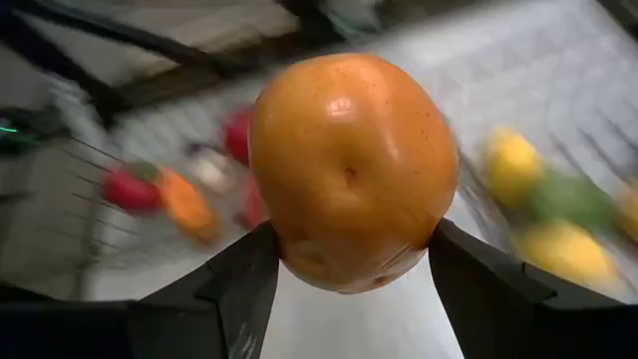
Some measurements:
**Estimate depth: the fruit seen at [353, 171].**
3.3 in

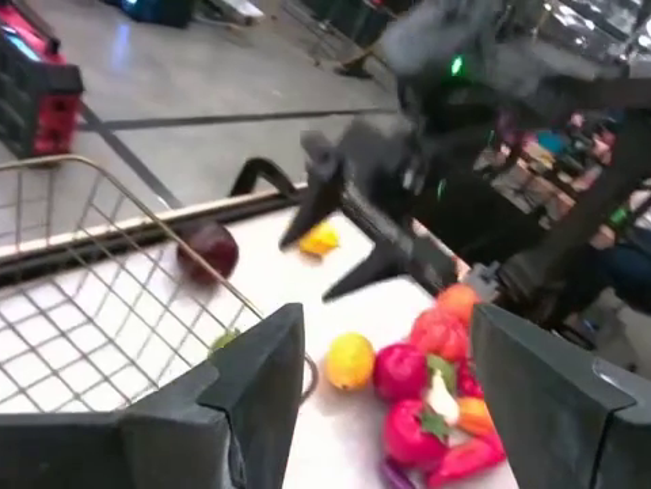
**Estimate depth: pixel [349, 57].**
189.3 in

